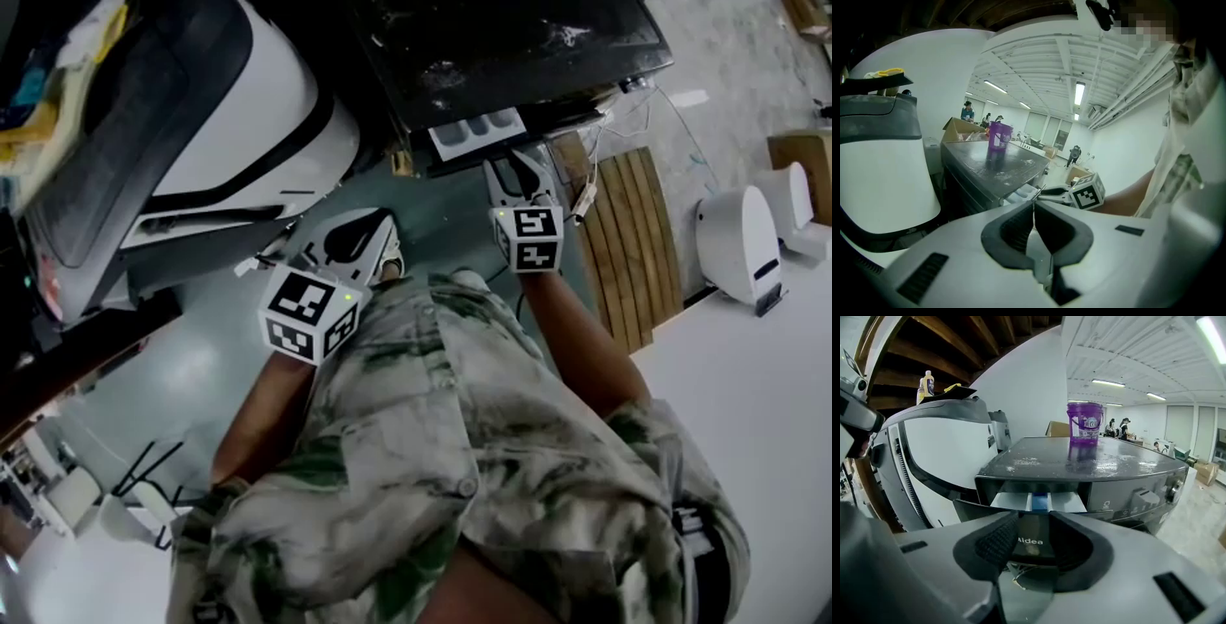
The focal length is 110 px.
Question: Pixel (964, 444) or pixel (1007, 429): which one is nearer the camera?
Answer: Of pixel (964, 444) and pixel (1007, 429), the shallower in depth is pixel (964, 444).

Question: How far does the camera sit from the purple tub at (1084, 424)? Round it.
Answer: The camera sees the purple tub at (1084, 424) at a depth of 41 cm.

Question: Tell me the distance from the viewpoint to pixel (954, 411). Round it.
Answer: The depth at pixel (954, 411) is 32 cm.

